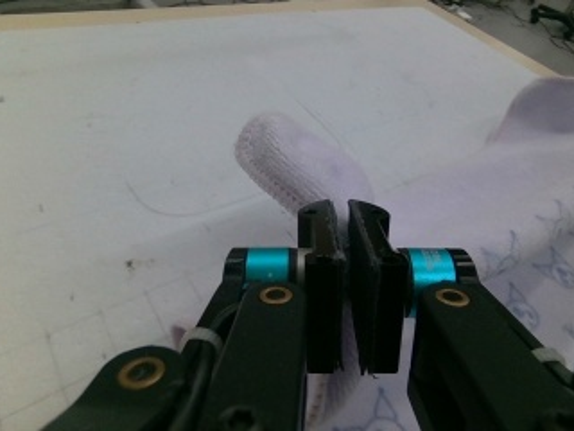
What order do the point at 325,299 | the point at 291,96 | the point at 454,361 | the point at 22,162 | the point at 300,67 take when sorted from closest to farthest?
the point at 454,361 → the point at 325,299 → the point at 22,162 → the point at 291,96 → the point at 300,67

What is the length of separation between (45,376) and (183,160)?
0.13m

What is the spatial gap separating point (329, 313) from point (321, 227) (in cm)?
2.1

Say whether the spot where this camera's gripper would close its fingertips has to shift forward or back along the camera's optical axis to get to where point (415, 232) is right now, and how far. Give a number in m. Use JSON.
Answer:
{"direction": "forward", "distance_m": 0.083}

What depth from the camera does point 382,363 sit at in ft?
0.27

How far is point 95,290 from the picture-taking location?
0.570ft

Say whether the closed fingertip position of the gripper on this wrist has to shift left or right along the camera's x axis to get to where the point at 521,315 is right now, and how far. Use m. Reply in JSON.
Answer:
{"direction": "right", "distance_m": 0.111}

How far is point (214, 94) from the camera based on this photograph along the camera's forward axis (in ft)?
0.96

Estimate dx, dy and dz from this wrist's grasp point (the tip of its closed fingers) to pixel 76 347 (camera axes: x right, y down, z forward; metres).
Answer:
(-0.097, 0.045, 0.043)

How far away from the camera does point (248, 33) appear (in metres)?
0.38

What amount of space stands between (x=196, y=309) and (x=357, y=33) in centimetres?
37.1

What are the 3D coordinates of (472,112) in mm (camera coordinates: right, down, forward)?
(171, -95, 350)

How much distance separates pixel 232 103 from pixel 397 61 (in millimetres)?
200

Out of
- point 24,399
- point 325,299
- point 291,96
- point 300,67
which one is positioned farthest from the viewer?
point 300,67

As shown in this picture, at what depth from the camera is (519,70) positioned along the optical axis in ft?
1.46

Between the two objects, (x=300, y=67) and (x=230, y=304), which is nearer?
(x=230, y=304)

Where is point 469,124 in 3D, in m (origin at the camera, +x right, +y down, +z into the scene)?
(0.159, -0.079, 0.333)

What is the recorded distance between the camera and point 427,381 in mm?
71

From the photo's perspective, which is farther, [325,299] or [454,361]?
[325,299]

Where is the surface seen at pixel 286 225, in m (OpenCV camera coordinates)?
(0.000, 0.005, 0.218)

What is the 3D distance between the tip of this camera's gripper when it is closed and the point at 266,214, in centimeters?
11.1

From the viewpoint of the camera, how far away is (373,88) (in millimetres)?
345

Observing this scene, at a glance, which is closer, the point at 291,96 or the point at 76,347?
the point at 76,347

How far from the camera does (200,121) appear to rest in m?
0.27

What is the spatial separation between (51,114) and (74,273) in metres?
0.12

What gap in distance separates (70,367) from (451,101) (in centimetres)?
35.4

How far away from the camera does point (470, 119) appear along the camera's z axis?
341mm
